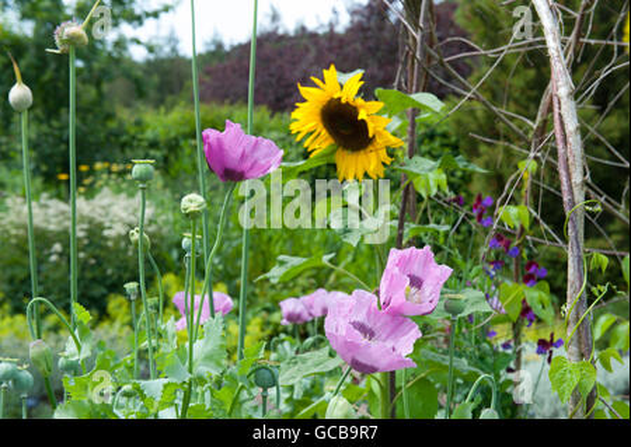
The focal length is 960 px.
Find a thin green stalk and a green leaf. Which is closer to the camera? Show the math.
Thin green stalk: pixel (72, 182), depth ≈ 97.6 cm
Green leaf: pixel (293, 266), depth ≈ 144.6 cm
Compare the depths: 97.6 < 144.6
Closer to the camera: thin green stalk
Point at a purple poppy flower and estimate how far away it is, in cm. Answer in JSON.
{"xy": [370, 335], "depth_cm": 96.2}
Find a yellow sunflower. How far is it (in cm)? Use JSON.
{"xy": [344, 126], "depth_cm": 125.8}
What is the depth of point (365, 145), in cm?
125.1
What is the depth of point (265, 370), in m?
0.955
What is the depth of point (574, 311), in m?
1.088
